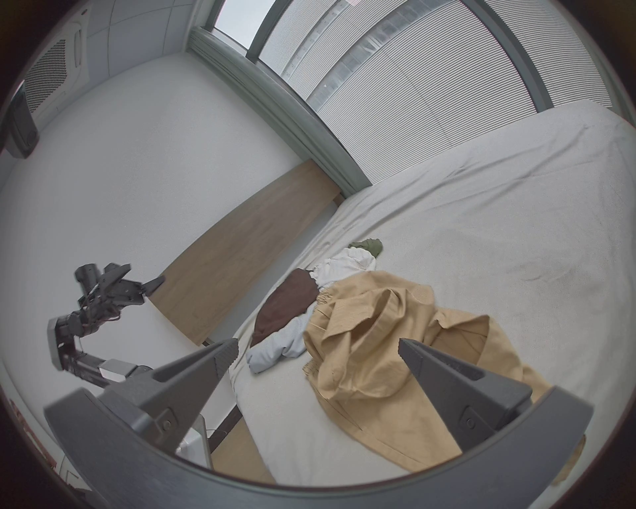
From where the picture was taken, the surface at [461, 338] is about 17.3 centimeters away.
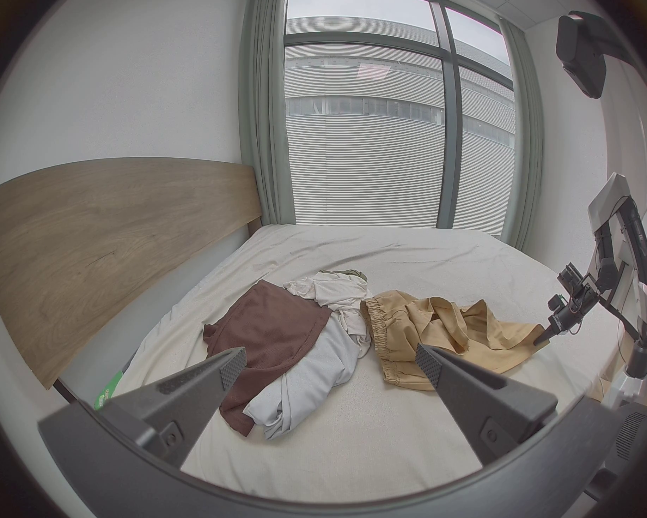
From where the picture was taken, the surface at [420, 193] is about 141.9 centimeters away.
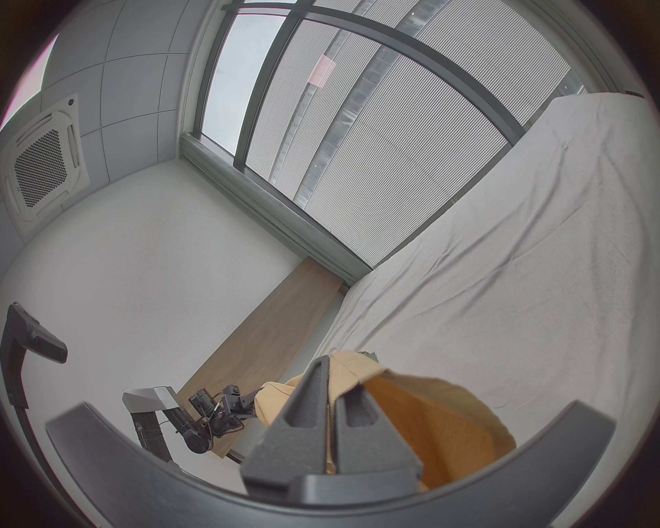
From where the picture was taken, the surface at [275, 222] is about 145.2 centimeters away.
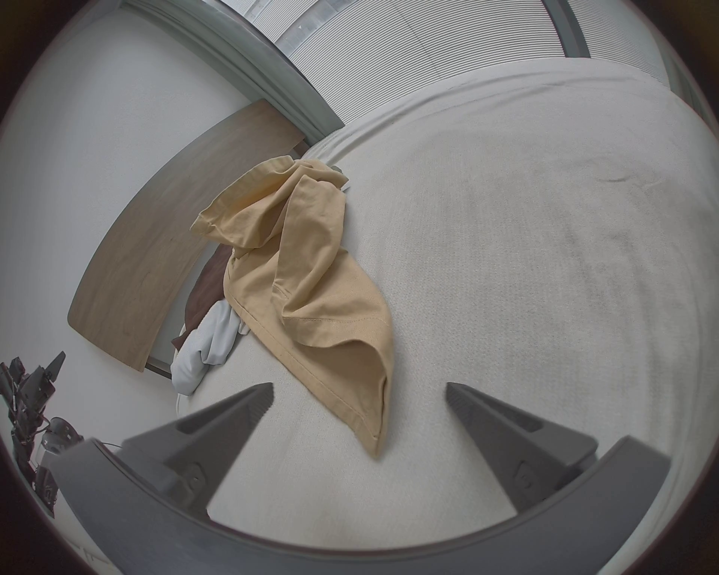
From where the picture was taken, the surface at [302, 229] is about 16.6 centimeters away.
